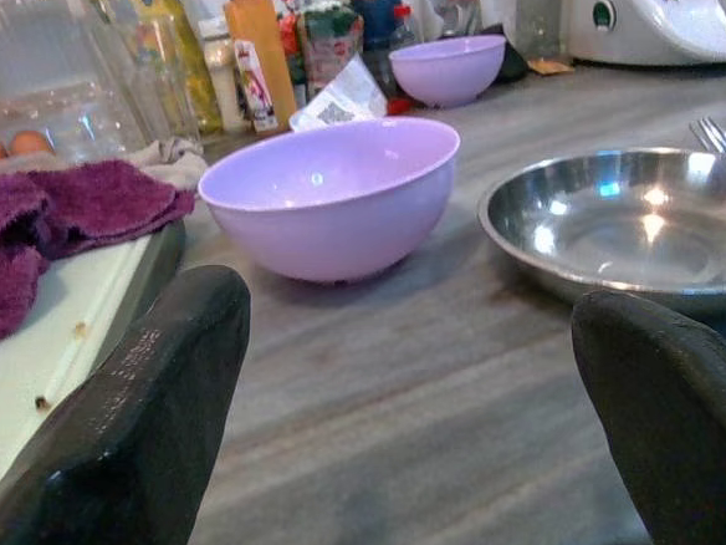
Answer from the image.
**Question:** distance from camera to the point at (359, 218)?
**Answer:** around 22.4 cm

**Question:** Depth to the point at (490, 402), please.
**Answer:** around 18.7 cm

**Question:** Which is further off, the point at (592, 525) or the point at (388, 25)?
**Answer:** the point at (388, 25)

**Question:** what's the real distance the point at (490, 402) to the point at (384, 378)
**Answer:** around 4.4 cm

